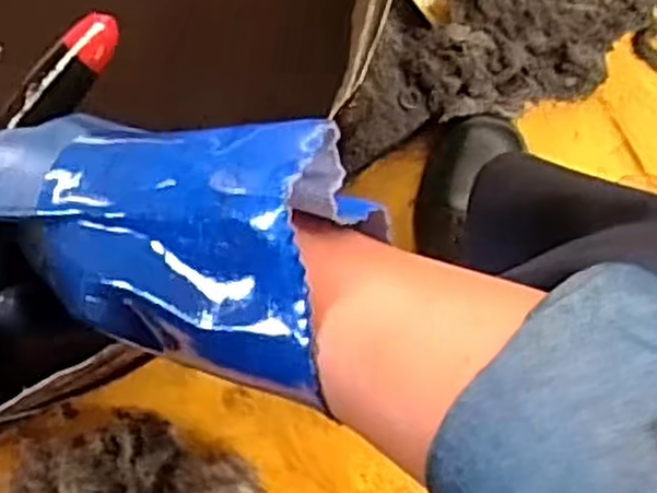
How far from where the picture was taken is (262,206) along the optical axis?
0.27 meters

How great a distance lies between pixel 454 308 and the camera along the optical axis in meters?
0.28

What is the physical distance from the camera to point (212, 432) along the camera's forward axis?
75.5 cm

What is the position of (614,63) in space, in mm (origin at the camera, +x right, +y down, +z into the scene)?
(258, -165, 763)

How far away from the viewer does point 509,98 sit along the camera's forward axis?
0.74 m

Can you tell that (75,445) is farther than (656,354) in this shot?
Yes

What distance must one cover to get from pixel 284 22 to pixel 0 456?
45.9cm

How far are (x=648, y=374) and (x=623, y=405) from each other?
0.044ft

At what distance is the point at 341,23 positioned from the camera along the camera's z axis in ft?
1.52

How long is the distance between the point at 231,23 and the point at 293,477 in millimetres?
417

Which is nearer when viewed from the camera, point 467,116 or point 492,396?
point 492,396

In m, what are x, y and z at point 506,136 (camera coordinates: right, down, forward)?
(0.152, -0.094, 0.728)

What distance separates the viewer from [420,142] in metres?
0.75

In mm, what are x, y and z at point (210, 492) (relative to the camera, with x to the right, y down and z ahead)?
(-91, 189, 683)

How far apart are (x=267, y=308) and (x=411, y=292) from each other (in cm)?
4.9

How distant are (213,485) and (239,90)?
0.35 m

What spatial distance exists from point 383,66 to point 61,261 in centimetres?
46.4

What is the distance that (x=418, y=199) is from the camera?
0.75 m

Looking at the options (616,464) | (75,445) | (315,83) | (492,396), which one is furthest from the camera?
(75,445)

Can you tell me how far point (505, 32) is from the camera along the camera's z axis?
73.2cm

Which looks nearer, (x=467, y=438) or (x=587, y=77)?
(x=467, y=438)

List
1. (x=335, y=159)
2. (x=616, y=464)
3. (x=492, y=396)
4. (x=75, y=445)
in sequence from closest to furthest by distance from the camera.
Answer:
(x=616, y=464) < (x=492, y=396) < (x=335, y=159) < (x=75, y=445)

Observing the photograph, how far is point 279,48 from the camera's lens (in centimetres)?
46.0
